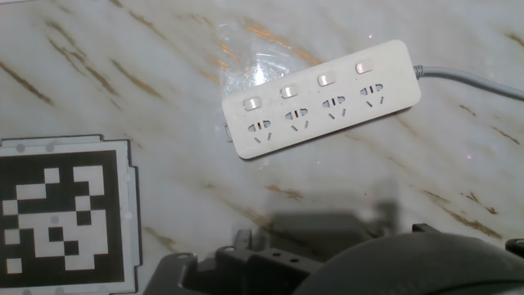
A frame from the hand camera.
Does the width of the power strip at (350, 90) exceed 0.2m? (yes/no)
no
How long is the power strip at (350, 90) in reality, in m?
0.206
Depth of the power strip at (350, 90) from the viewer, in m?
0.397
